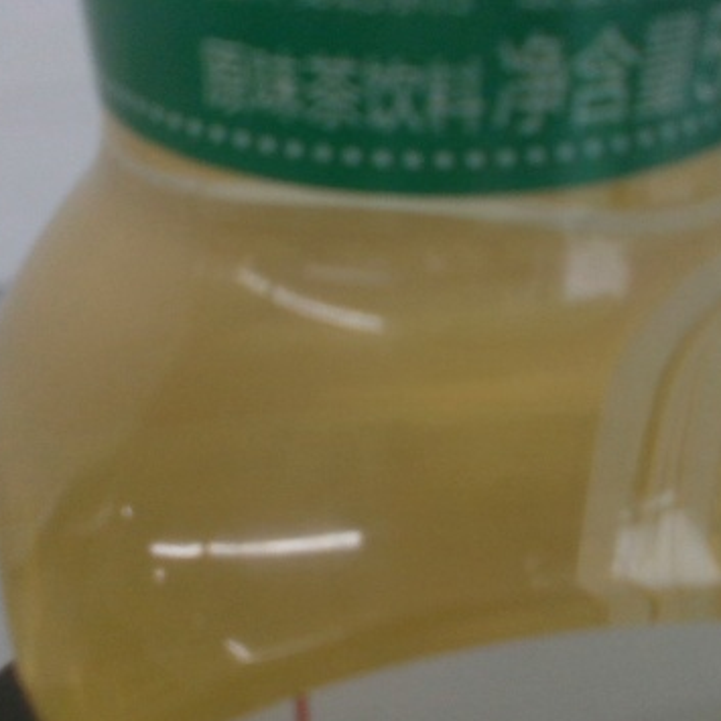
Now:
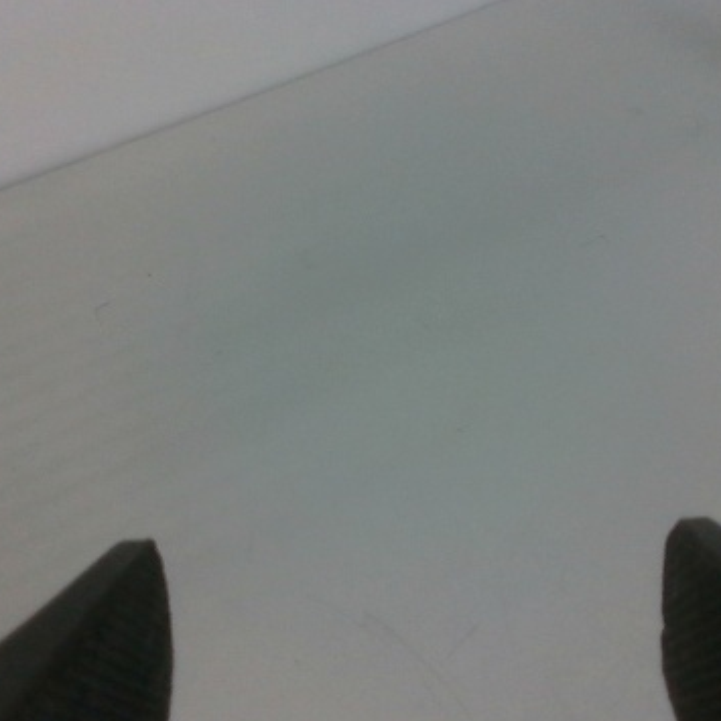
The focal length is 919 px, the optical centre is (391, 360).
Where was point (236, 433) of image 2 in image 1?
out of view
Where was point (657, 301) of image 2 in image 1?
out of view
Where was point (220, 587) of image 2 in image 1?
out of view
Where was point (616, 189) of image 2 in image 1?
out of view
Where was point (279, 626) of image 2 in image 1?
out of view
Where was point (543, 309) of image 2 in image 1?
out of view
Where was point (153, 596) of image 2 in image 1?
on the gripper
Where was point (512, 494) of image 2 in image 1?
out of view
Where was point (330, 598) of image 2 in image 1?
out of view
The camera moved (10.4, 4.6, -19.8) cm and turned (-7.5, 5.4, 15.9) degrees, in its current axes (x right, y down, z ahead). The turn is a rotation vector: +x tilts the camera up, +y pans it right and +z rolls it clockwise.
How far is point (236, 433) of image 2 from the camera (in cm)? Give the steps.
In image 1: out of view, so can't triangulate
Depth ≈ 45.4 cm
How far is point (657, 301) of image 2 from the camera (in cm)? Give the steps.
In image 1: out of view, so can't triangulate
Depth ≈ 48.0 cm
